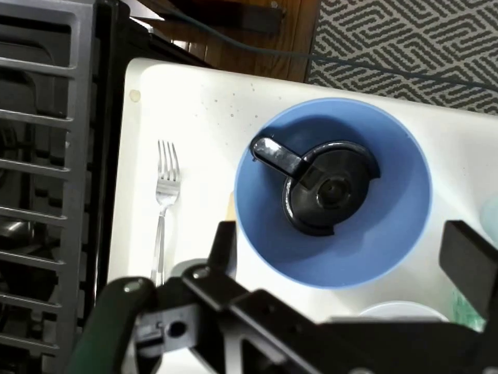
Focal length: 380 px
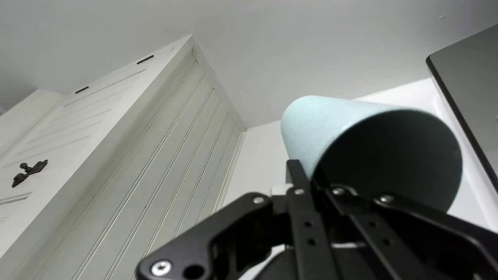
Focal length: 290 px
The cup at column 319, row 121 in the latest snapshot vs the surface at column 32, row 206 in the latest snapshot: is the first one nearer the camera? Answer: yep
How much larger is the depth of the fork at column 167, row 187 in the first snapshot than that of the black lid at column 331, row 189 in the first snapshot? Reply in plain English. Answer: Compared with the black lid at column 331, row 189 in the first snapshot, the fork at column 167, row 187 in the first snapshot is farther from the lens by 2.3 inches.
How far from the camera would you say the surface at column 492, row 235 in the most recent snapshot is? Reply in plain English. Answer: The distance from the camera to the surface at column 492, row 235 in the most recent snapshot is 3.8 inches.
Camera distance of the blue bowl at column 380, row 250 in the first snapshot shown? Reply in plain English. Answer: The distance from the camera to the blue bowl at column 380, row 250 in the first snapshot shown is 14.0 inches.
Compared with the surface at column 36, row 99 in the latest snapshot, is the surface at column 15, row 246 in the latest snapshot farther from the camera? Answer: nope
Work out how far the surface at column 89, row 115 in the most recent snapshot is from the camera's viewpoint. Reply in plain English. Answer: The distance between the camera and the surface at column 89, row 115 in the most recent snapshot comes out to 29.4 inches.
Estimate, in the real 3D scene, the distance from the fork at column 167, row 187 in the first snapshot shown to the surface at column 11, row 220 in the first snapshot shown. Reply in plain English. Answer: The Euclidean distance from the fork at column 167, row 187 in the first snapshot shown to the surface at column 11, row 220 in the first snapshot shown measures 7.9 inches.
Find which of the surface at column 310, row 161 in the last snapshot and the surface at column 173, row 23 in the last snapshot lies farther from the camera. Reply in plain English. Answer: Ranking the surface at column 310, row 161 in the last snapshot and the surface at column 173, row 23 in the last snapshot by depth, the farther comes out as the surface at column 173, row 23 in the last snapshot.
